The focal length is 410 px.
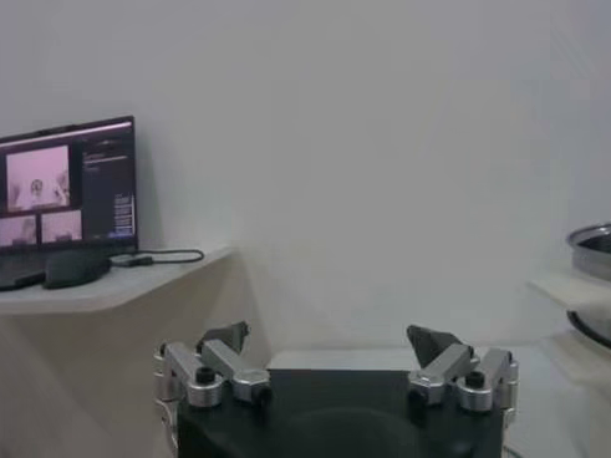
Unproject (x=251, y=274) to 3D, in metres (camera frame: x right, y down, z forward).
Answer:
(-0.104, 0.088, 0.800)

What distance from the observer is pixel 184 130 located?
32.10 inches

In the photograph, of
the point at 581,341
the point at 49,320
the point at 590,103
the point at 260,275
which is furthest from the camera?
the point at 49,320

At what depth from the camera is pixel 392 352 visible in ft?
2.390

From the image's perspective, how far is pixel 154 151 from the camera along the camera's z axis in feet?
2.738

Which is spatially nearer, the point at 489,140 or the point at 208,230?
the point at 489,140

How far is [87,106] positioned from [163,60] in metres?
0.199

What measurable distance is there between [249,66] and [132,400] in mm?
729

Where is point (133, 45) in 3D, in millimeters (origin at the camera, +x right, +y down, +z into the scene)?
(-345, -368, 831)

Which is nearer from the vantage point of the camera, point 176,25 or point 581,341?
point 581,341

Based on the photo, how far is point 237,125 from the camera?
0.787 m

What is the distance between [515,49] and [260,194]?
498 millimetres

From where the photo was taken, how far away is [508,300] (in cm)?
69.0

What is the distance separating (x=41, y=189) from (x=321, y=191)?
57.6 cm

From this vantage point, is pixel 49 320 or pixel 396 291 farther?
pixel 49 320

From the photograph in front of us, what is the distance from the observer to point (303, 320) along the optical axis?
30.78 inches

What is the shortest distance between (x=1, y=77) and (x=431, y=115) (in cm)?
92.2

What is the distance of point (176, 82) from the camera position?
0.813 meters

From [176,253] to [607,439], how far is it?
582mm

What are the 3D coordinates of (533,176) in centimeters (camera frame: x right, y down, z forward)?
(37.4, -8.7, 66.6)

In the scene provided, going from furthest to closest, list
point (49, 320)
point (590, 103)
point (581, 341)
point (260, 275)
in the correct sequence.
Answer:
point (49, 320) > point (260, 275) > point (590, 103) > point (581, 341)

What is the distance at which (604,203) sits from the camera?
0.641 metres

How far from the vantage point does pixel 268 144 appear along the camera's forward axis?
2.542 feet
